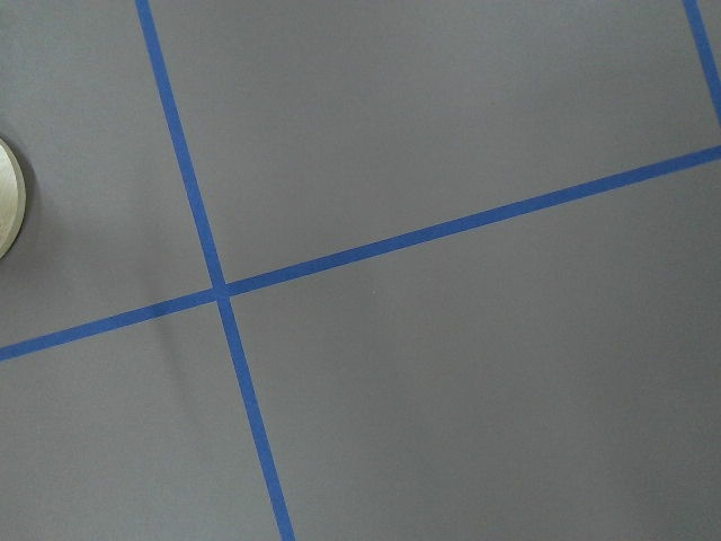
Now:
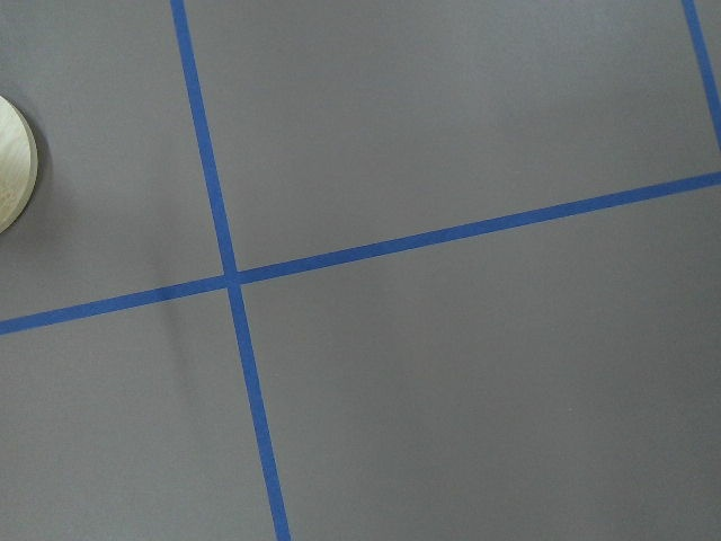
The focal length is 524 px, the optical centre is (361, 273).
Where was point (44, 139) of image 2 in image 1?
[29, 165]
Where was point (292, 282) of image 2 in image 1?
[280, 291]
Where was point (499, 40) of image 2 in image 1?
[477, 24]
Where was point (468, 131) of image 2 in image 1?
[449, 123]
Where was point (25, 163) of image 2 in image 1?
[12, 192]
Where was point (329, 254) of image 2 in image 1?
[315, 260]
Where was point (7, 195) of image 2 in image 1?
out of view
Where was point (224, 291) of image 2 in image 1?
[214, 304]
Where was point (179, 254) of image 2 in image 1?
[168, 270]
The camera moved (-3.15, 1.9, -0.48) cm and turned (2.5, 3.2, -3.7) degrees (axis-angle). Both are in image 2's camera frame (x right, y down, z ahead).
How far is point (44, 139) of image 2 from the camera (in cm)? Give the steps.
Same point in image 1: (29, 165)
Lens distortion: small
With the camera's turn undone = (29, 165) rotated by (-2.5, -3.2, 3.7) degrees = (-3, 162)
Parallax in x = -3 - 44 = -47 px
Pixels from centre = -3 - 361 = -364 px
Depth = (focal length * move right - pixels from centre * move ahead) / parallax = (524 * (-3.15) - (-364) * (-0.48)) / (-47) = (-1650.6 - 174.72) / (-47) = -1825.32 / (-47) = 38.8 cm
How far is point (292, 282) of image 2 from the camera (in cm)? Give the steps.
Same point in image 1: (280, 291)
Lens distortion: small
With the camera's turn undone = (280, 291) rotated by (-2.5, -3.2, 3.7) degrees = (248, 308)
Parallax in x = 248 - 292 = -44 px
Pixels from centre = 248 - 361 = -113 px
Depth = (focal length * move right - pixels from centre * move ahead) / parallax = (524 * (-3.15) - (-113) * (-0.48)) / (-44) = (-1650.6 - 54.24) / (-44) = -1704.84 / (-44) = 38.7 cm
